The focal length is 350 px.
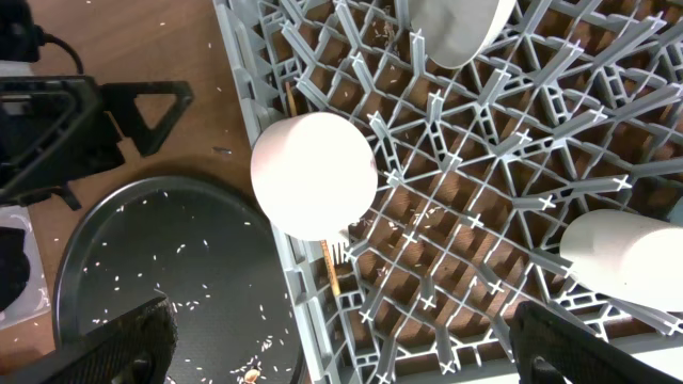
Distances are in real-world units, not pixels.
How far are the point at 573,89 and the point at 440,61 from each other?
0.14 m

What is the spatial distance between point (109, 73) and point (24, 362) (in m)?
0.44

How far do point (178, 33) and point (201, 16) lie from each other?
39 mm

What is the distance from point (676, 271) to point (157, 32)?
591 mm

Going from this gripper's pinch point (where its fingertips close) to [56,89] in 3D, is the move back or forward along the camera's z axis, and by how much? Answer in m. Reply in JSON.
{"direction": "forward", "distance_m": 0.088}

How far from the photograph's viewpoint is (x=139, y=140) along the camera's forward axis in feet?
0.97

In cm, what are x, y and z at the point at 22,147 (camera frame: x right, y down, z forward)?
(-17.1, -2.3, 18.6)

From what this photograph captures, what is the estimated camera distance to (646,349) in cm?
30.2

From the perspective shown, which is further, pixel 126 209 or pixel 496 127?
pixel 126 209

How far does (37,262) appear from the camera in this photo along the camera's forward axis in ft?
1.61

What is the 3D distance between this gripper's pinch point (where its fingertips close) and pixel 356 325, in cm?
30.7

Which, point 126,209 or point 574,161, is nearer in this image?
point 574,161

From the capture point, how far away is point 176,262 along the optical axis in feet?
1.44

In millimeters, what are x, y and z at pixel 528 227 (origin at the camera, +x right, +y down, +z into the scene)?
(187, 36, 338)

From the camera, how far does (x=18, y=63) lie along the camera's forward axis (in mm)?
233

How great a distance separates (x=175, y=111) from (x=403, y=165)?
22.4 cm

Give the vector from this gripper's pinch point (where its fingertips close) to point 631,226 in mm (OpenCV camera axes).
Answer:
(213, -9, 154)

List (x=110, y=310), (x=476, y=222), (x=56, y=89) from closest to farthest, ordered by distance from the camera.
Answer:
(x=56, y=89)
(x=476, y=222)
(x=110, y=310)

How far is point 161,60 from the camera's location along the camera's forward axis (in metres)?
0.46

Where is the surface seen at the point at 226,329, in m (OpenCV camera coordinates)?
(-0.136, 0.168, 0.420)

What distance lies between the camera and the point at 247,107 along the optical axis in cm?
31.4

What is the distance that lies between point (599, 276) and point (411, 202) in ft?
0.56

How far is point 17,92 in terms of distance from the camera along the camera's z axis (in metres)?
0.18

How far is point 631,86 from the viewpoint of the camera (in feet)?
1.06

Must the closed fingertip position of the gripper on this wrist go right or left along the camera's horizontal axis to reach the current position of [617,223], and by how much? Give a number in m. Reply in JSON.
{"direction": "right", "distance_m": 0.215}

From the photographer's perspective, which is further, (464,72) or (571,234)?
(464,72)

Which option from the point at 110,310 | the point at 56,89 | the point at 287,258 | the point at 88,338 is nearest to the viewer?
the point at 88,338
